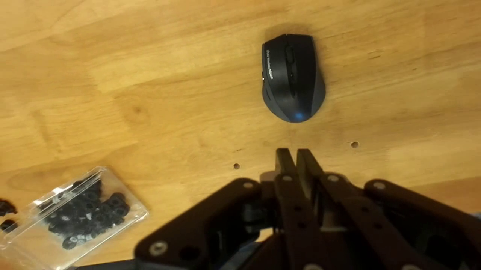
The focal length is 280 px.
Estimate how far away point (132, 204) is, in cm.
42.2
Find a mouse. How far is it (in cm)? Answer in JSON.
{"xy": [293, 80], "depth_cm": 27.7}
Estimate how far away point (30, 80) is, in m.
0.350
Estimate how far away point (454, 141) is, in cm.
33.6
